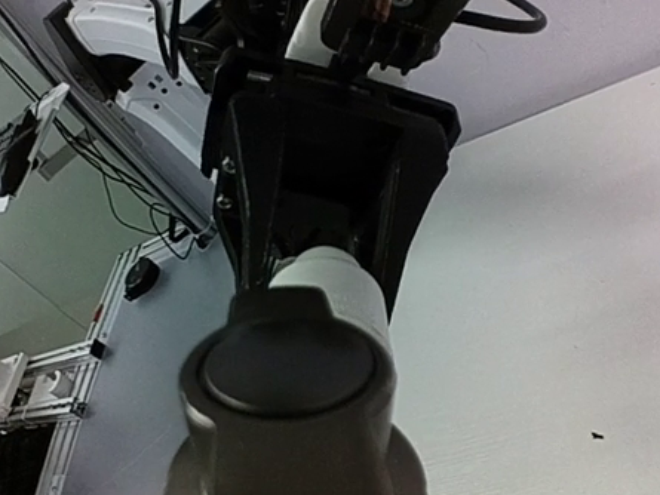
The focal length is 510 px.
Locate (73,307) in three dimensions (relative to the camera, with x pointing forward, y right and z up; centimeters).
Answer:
(172.4, -94.8, -22.8)

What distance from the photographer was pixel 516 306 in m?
0.49

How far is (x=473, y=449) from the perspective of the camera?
41.8 centimetres

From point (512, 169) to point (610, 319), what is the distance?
0.823 ft

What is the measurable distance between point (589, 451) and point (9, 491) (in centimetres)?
106.9

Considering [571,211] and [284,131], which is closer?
[284,131]

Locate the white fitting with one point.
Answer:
(335, 279)

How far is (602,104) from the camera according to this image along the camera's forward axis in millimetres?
587

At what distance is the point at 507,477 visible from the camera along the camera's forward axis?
0.38 meters

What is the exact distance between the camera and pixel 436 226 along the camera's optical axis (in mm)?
621

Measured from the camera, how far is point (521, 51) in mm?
600

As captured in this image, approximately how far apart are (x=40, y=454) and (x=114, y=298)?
0.35 m

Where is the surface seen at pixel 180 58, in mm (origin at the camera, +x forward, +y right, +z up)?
(317, -100, 126)

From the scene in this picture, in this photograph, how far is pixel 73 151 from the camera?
30.15 inches

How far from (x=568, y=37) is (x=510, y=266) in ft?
1.05

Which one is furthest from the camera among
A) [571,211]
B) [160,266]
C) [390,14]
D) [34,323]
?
[34,323]

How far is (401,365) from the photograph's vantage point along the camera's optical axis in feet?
1.71

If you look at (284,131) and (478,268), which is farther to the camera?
(478,268)
